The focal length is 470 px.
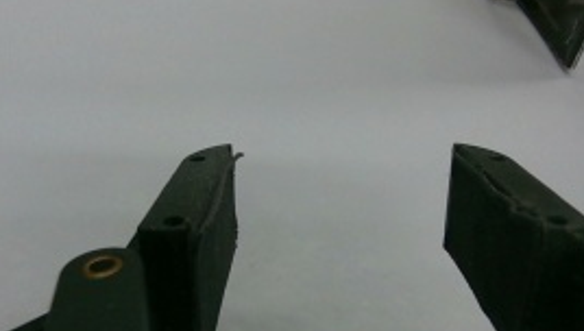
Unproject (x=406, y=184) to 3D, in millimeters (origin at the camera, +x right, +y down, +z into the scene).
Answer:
(43, 7, 176)

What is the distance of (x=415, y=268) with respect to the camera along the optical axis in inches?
6.03

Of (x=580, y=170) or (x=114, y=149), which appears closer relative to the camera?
(x=114, y=149)

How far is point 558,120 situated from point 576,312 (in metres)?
0.18

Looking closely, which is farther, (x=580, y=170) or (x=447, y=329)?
(x=580, y=170)

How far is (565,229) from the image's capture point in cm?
6.9

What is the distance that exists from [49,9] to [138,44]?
0.04 metres

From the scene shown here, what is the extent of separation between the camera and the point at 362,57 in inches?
8.81

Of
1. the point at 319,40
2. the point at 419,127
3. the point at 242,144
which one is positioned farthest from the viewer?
the point at 319,40

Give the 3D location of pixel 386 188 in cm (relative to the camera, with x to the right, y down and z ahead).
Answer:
(3.5, 0.8, 17.2)

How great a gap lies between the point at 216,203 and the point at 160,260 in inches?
0.56

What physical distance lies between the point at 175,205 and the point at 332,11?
19.2cm

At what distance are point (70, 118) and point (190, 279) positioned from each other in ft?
0.38

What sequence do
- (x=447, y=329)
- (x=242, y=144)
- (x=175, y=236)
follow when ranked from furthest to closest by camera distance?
(x=242, y=144)
(x=447, y=329)
(x=175, y=236)

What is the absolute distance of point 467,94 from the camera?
0.22 meters

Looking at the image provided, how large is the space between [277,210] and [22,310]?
7.6 cm

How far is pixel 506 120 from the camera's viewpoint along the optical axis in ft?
0.71

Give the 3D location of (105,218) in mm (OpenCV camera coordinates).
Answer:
(-56, 16, 144)

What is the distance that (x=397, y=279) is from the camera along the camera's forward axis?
0.15 meters

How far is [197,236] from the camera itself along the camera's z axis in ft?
0.23

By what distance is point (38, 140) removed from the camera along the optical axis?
0.512ft

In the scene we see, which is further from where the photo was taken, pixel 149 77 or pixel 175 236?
pixel 149 77

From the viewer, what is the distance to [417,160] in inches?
7.30
